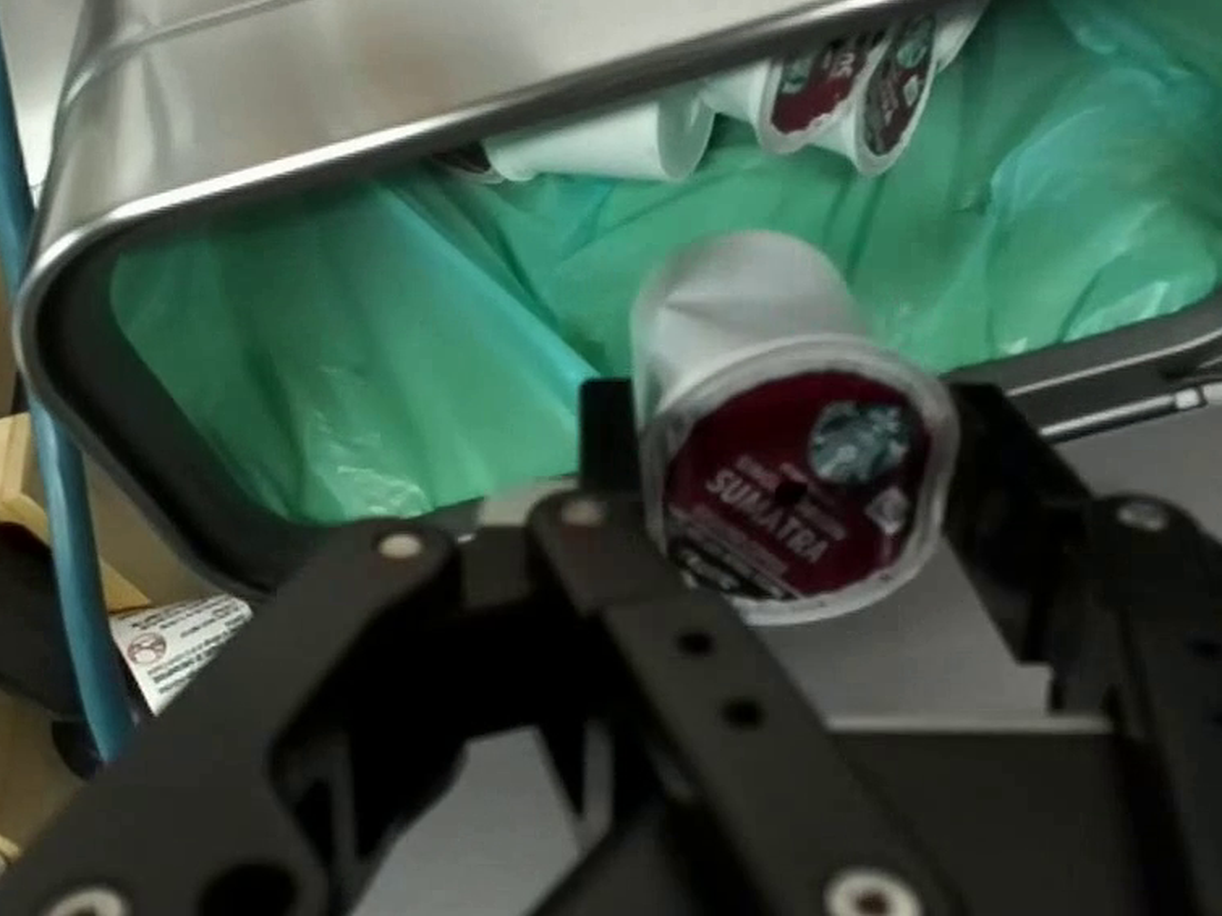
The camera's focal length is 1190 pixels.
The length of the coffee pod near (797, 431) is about 5.7cm.
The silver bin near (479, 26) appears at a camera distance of 18.5cm.
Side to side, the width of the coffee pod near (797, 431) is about 4.0cm.
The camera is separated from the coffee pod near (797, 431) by 14.8cm.
